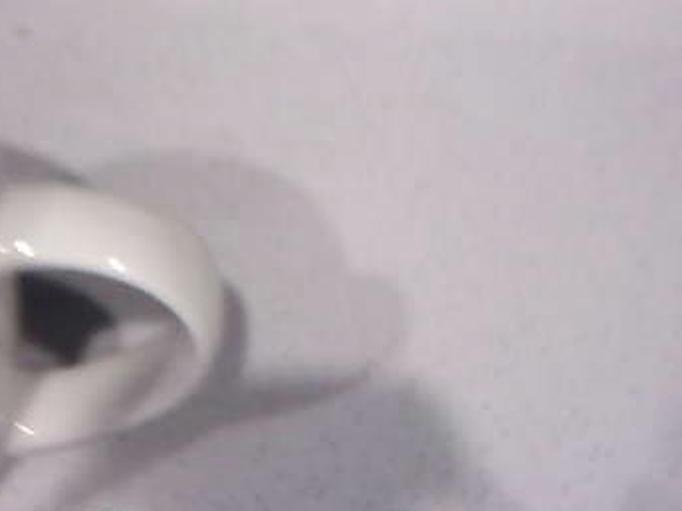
[INFO] the point at [589, 395] distance to camera: 23.2cm
[INFO] distance the point at [167, 268] to the point at [635, 64]: 23.1cm
[INFO] the point at [532, 258] camera distance: 26.0cm
